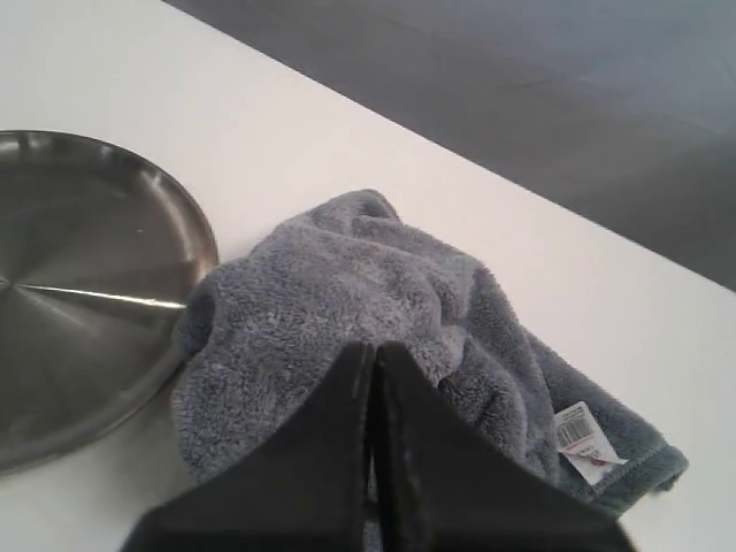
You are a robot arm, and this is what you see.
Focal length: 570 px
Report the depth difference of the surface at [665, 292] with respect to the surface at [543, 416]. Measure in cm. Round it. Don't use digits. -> fifteen centimetres
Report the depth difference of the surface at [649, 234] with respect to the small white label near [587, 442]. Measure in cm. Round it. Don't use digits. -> sixty-three centimetres
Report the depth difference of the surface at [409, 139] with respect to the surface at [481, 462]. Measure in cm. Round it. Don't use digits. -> forty-nine centimetres
